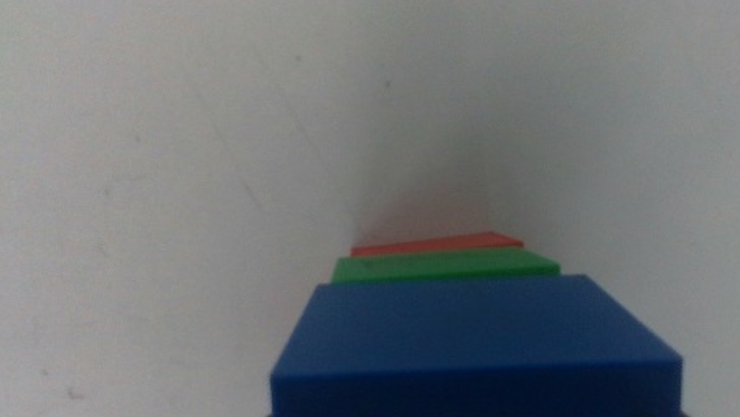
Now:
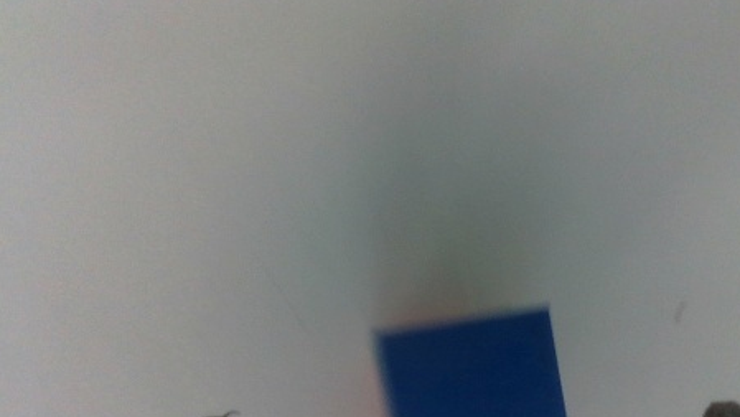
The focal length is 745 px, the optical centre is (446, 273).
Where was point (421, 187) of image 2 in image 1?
[444, 76]
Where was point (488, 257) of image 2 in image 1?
[519, 182]
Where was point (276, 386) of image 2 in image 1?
[228, 310]
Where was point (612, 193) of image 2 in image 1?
[692, 118]
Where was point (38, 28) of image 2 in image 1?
out of view
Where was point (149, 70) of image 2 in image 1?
out of view
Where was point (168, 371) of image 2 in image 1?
[92, 274]
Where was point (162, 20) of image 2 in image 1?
out of view
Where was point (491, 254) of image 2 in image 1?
[524, 178]
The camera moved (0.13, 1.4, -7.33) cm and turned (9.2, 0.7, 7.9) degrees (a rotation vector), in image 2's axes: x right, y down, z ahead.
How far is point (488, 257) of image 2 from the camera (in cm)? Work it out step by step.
In image 1: (519, 182)
Lens distortion: small
With the camera's turn undone = (519, 182) rotated by (-9.2, -0.7, -7.9) degrees = (504, 293)
Parallax in y = 293 - 257 = 36 px
Pixels from centre = 293 - 273 = 20 px
Depth = (focal length * move down - pixels from centre * move ahead) / parallax = (745 * 1.4 - 20 * (-7.33)) / 36 = (1043 - (-146.6)) / 36 = 1189.6 / 36 = 33.0 cm
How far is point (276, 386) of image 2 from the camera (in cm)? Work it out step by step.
In image 1: (228, 310)
Lens distortion: small
With the camera's turn undone = (228, 310) rotated by (-9.2, -0.7, -7.9) degrees = (228, 463)
Parallax in y = 463 - 386 = 77 px
Pixels from centre = 463 - 273 = 190 px
Depth = (focal length * move down - pixels from centre * move ahead) / parallax = (745 * 1.4 - 190 * (-7.33)) / 77 = (1043 - (-1392.7)) / 77 = 2435.7 / 77 = 31.6 cm
